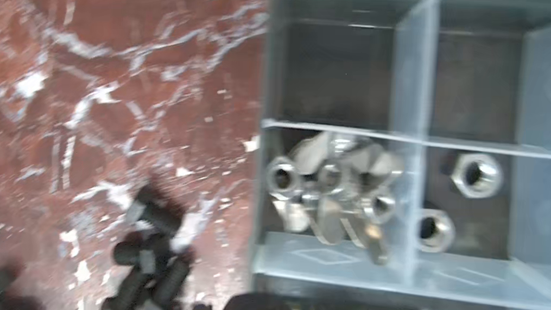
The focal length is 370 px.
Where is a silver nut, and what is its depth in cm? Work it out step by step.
Pixel: (477, 175)
Opposite edges: (451, 175), (502, 175)
Span in the image = 502 - 451 = 51 px
Real span: about 2.8 cm
Depth = focal length * real span / span in the image = 370 * 2.8 / 51 = 20.3 cm
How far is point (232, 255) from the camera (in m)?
0.236
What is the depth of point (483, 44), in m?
0.216
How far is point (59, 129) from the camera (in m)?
0.248
